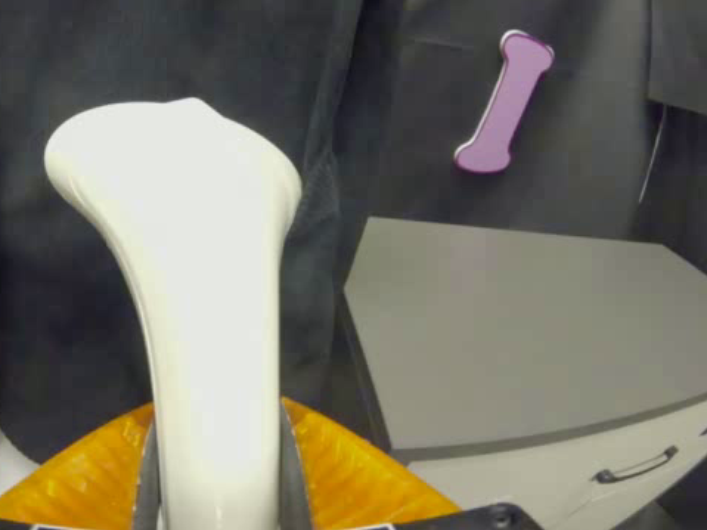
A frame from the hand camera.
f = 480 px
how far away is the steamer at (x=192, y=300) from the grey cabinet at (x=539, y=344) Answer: Somewhere around 25.6 cm.
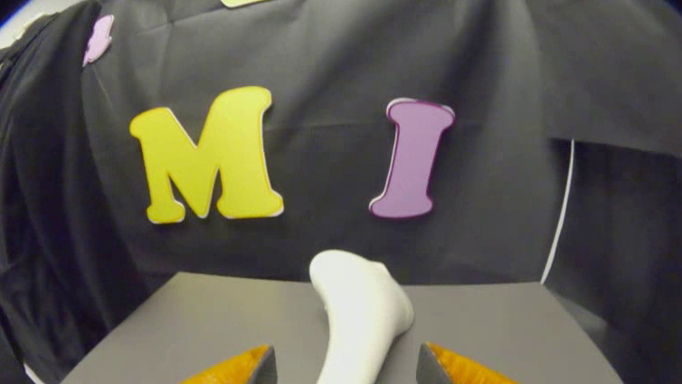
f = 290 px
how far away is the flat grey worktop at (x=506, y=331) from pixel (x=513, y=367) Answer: Somewhere around 4.9 cm.
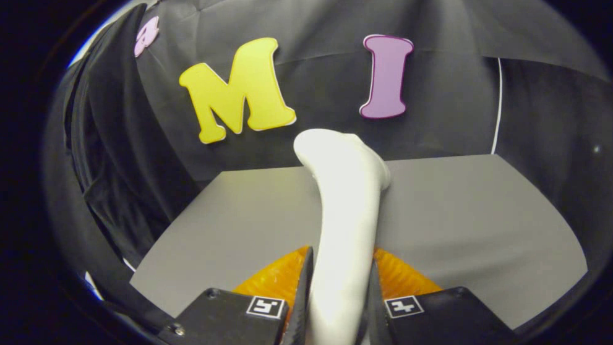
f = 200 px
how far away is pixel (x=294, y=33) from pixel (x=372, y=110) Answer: Somewhere around 34.4 cm.
